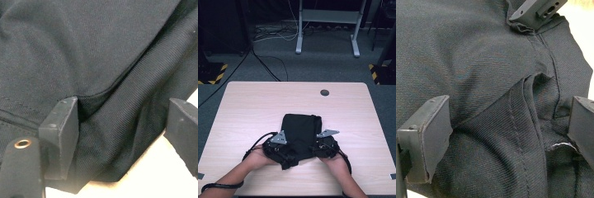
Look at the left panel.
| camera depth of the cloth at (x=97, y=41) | 10 centimetres |
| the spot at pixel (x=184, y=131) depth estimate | 8 centimetres |
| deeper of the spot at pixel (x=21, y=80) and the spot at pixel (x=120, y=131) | the spot at pixel (x=21, y=80) |
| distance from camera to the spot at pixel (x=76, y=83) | 10 centimetres |
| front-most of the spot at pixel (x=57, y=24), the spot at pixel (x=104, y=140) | the spot at pixel (x=104, y=140) |
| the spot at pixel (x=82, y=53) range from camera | 10 centimetres |
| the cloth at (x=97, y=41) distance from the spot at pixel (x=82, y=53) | 1 centimetre |
